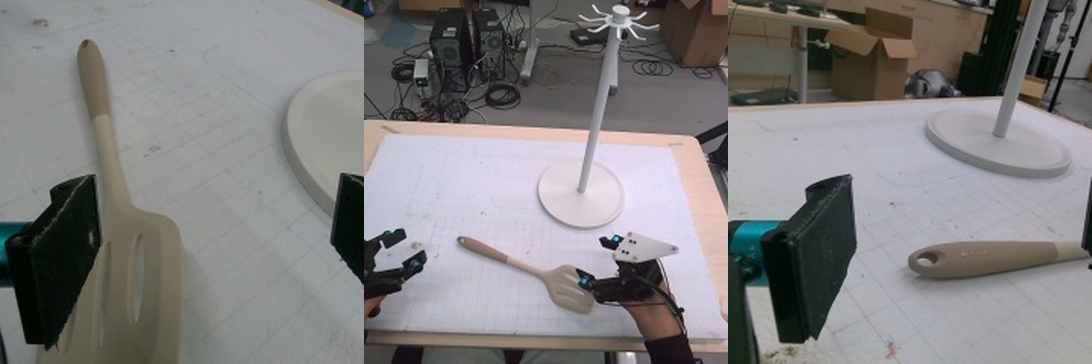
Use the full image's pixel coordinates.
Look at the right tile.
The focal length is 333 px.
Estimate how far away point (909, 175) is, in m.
0.343
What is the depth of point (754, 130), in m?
0.368
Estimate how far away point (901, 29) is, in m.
2.285
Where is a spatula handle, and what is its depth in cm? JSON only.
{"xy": [981, 257], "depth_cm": 22.8}
